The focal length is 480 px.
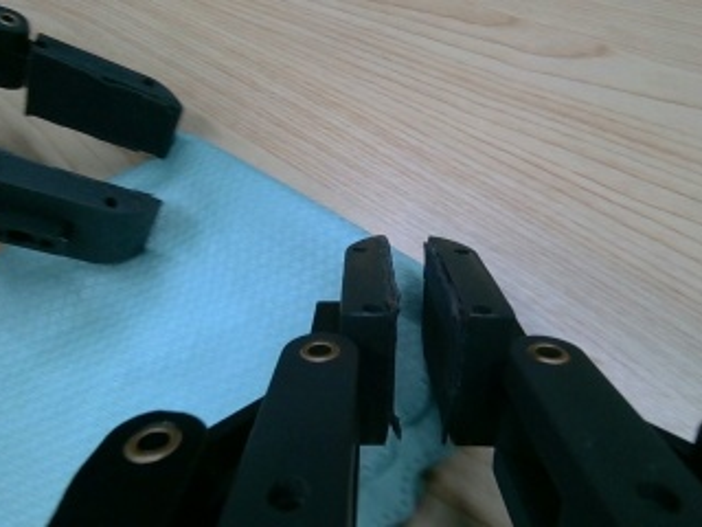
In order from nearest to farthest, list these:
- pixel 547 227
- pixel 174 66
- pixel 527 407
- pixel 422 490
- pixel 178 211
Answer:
pixel 527 407
pixel 422 490
pixel 547 227
pixel 178 211
pixel 174 66

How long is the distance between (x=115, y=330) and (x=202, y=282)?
0.025 metres

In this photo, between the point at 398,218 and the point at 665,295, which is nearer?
the point at 665,295

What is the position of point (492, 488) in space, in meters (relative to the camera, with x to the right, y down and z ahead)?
(0.028, 0.044, 0.093)

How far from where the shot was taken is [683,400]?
0.309 ft

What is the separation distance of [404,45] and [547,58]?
49 millimetres

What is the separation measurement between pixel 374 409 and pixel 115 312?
0.283ft

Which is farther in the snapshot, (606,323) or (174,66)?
(174,66)

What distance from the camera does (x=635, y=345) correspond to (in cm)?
10.2

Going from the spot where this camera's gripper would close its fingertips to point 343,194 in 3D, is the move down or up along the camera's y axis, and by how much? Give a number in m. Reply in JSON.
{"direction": "up", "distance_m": 0.027}

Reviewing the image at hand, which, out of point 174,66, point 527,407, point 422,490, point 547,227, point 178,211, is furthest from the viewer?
point 174,66

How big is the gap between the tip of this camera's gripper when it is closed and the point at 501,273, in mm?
25

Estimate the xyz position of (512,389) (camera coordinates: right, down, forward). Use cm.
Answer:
(2.3, 1.8, 6.6)

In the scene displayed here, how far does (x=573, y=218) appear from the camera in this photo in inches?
4.76

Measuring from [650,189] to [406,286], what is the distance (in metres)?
0.073

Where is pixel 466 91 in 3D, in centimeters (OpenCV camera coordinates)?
(3.7, -5.6, 15.3)

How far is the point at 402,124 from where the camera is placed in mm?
150

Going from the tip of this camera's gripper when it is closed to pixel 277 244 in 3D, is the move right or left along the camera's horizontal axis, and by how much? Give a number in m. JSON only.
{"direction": "left", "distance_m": 0.033}

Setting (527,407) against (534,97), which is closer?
(527,407)

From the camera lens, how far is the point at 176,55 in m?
0.192

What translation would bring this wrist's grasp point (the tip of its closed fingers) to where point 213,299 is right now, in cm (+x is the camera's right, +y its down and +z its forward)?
(-4.9, 0.3, 1.6)

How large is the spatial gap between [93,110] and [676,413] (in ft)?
0.554

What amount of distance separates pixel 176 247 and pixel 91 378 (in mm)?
40

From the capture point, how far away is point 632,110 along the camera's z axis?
0.136 metres

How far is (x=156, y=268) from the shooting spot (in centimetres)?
13.4

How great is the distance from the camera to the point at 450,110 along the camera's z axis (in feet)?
0.489

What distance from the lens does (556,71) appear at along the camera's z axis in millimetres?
150
